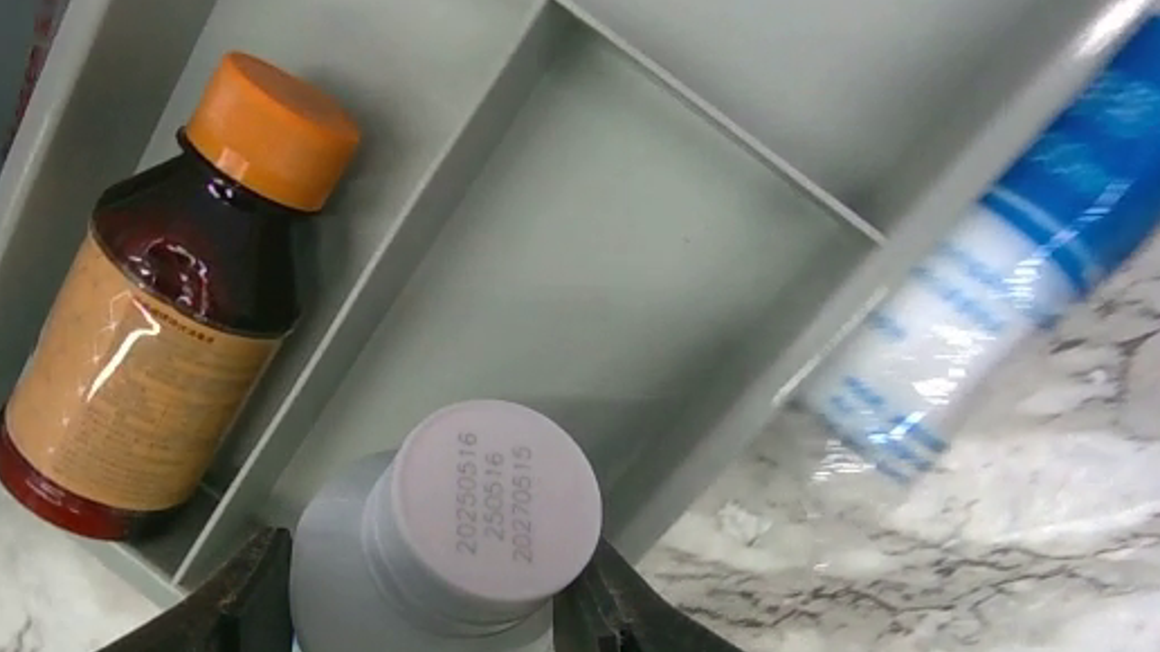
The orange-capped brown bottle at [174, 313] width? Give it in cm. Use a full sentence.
The orange-capped brown bottle at [174, 313] is approximately 4.0 cm in width.
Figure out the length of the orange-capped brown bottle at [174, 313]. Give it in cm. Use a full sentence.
A ruler laid along the orange-capped brown bottle at [174, 313] would read about 10.1 cm.
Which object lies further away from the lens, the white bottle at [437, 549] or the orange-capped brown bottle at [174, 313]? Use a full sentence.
As for the white bottle at [437, 549] and the orange-capped brown bottle at [174, 313], the farther away is the orange-capped brown bottle.
